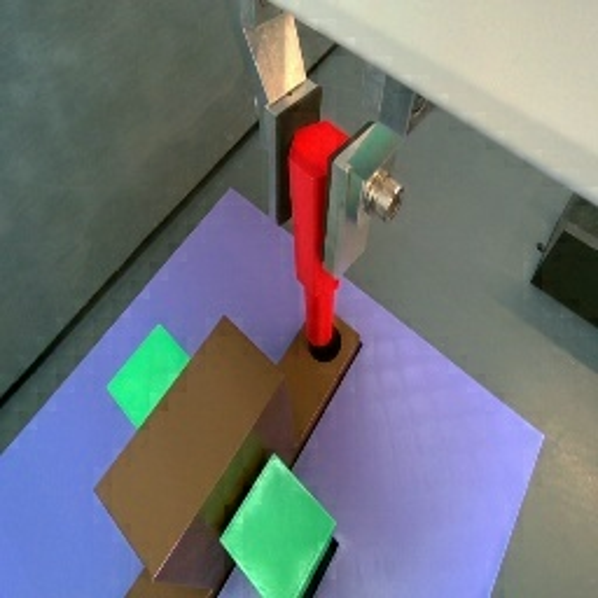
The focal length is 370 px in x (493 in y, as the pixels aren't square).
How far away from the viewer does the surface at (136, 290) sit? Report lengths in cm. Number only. 30.8
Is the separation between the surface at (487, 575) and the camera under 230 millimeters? yes
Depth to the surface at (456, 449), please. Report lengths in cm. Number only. 19.0
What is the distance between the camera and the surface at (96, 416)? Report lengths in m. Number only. 0.208
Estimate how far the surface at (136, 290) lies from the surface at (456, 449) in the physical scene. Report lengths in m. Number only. 0.256
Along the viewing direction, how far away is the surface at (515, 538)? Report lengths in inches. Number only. 8.6
